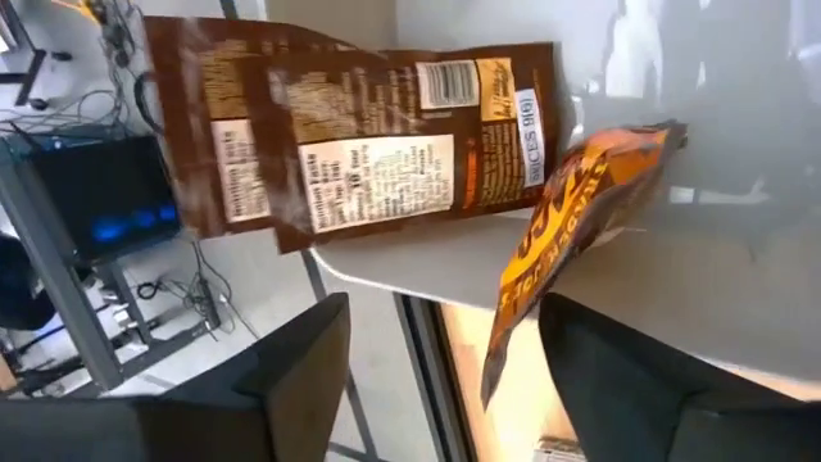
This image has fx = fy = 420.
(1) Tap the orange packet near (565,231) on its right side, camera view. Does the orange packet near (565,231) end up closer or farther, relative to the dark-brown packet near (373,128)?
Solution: closer
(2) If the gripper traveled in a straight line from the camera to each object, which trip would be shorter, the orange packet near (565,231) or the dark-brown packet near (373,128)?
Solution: the orange packet
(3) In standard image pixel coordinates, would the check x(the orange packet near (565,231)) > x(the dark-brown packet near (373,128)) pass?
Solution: yes
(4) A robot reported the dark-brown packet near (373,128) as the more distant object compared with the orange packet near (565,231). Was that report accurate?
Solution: yes
